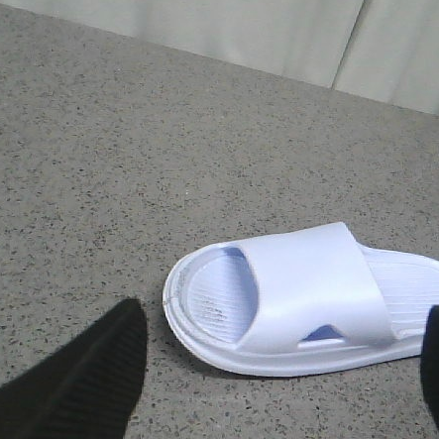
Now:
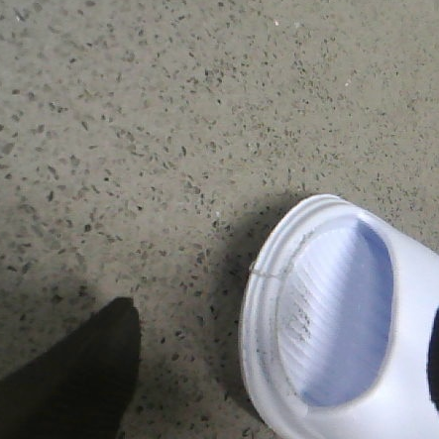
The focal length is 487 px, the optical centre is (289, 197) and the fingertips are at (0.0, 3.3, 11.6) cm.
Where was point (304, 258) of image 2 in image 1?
[195, 284]
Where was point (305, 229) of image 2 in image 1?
[180, 269]
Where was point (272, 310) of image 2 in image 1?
[180, 311]
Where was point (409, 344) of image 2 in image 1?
[268, 285]
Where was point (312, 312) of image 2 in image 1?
[220, 306]
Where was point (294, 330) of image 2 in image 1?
[210, 318]
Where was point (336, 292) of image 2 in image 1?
[234, 291]
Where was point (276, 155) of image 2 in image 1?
[162, 253]
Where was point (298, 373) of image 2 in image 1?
[226, 335]
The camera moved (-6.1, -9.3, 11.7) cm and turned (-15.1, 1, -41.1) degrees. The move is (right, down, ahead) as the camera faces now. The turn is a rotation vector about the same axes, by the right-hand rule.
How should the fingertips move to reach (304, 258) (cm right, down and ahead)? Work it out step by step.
In image 1: (195, 284)
Lens distortion: small
Corrected for the turn = (195, 284) rotated by (15.1, -1, 41.1) degrees = (196, 78)
Parallax in y = 78 - 258 = -180 px
Pixels from centre = 78 - 197 = -119 px
Depth = (focal length × move down - pixels from centre × move ahead) / parallax = (487 × (-9.3) - (-119) × 11.7) / (-180) = (-4529.1 - (-1392.3)) / (-180) = -3136.8 / (-180) = 17.4 cm
Right of the camera = (x - centre x) × depth / focal length = (304 - 289) × 17.4 / 487 = 0.5 cm
Down from the camera = (y - centre y) × depth / focal length = (258 - 197) × 17.4 / 487 = 2.2 cm
Offset = (right, down, depth) - fingertips = (0.5, 2.2, 17.4) - (0.0, 3.3, 11.6) = (0.5, -1.1, 5.8) cm
Would closing now pinch that exact spot? no
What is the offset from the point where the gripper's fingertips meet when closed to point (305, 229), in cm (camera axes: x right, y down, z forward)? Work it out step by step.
In image 1: (180, 269)
Lens distortion: small
Corrected for the turn = (180, 269) rotated by (15.1, -1, 41.1) degrees = (194, 56)
Parallax in y = 56 - 229 = -173 px
Pixels from centre = 56 - 197 = -141 px
Depth = (focal length × move down - pixels from centre × move ahead) / parallax = (487 × (-9.3) - (-141) × 11.7) / (-173) = (-4529.1 - (-1649.7)) / (-173) = -2879.4 / (-173) = 16.6 cm
Right of the camera = (x - centre x) × depth / focal length = (305 - 289) × 16.6 / 487 = 0.5 cm
Down from the camera = (y - centre y) × depth / focal length = (229 - 197) × 16.6 / 487 = 1.1 cm
Offset = (right, down, depth) - fingertips = (0.5, 1.1, 16.6) - (0.0, 3.3, 11.6) = (0.5, -2.2, 5.0) cm
Would closing now pinch that exact spot? no
